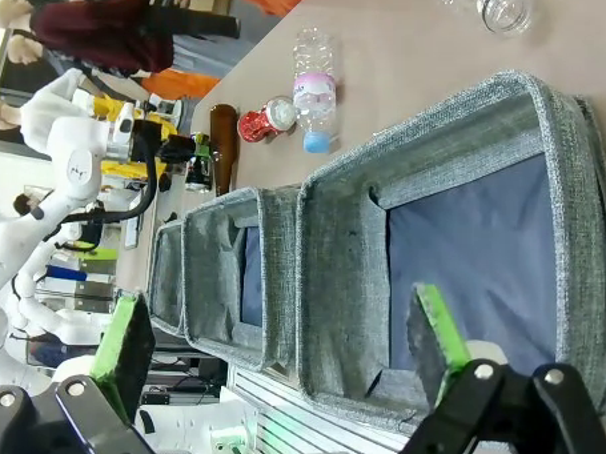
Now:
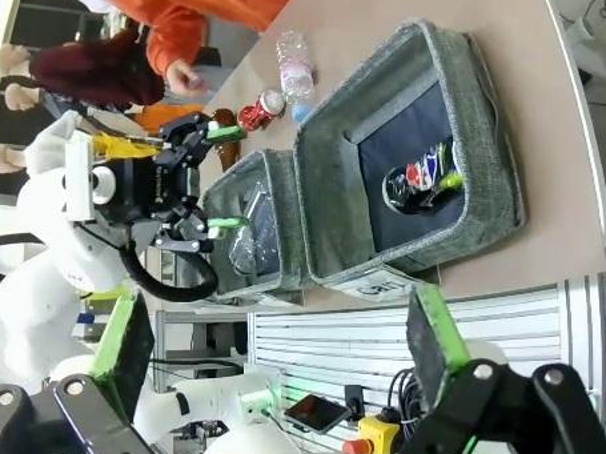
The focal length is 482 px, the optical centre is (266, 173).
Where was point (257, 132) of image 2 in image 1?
[259, 144]
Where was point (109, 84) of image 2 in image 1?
[114, 47]
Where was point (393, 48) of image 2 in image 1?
[472, 108]
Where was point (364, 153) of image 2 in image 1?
[394, 225]
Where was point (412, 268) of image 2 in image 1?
hidden
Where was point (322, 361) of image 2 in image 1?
[306, 418]
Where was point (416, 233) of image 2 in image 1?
hidden
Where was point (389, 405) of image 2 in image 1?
out of view
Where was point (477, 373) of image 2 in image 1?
on the gripper
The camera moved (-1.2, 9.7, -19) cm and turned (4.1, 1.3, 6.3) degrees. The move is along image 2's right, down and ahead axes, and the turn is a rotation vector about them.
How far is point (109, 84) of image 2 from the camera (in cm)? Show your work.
Match in image 1: (114, 47)
Lens distortion: too large to triangulate
Depth by eye ~ 225.0 cm
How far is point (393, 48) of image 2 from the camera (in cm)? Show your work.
Match in image 1: (472, 108)
Lens distortion: too large to triangulate
Depth by eye ~ 49.1 cm
